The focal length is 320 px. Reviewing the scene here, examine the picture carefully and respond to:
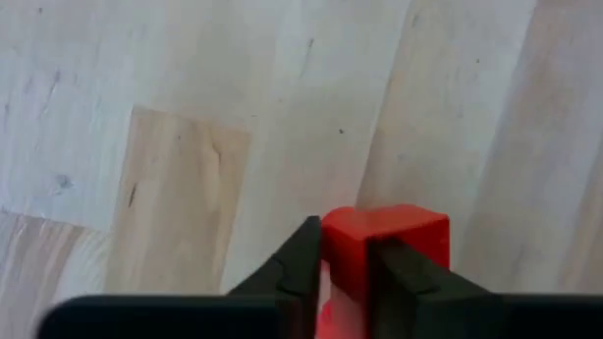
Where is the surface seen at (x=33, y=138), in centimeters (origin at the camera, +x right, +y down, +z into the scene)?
(-9.2, -1.1, 11.0)

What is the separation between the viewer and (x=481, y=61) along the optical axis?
0.111m

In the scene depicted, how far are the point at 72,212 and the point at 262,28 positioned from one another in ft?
0.309

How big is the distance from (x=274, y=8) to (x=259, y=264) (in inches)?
3.59

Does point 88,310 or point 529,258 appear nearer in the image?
point 88,310

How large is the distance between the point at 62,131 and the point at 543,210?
7.09 inches

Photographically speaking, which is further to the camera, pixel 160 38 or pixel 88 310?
pixel 160 38

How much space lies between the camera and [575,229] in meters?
0.123

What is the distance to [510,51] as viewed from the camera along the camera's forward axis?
0.111 m

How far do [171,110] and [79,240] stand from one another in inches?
2.33

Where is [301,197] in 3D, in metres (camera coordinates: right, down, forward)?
(0.000, 0.010, 0.117)

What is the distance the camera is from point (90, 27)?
106 millimetres

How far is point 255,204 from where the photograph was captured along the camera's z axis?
0.117 meters

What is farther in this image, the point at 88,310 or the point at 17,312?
the point at 17,312

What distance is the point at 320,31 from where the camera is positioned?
0.108m

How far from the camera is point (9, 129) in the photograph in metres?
0.110

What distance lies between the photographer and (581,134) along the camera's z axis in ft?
0.383

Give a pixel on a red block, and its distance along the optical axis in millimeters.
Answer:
(385, 234), 86 millimeters
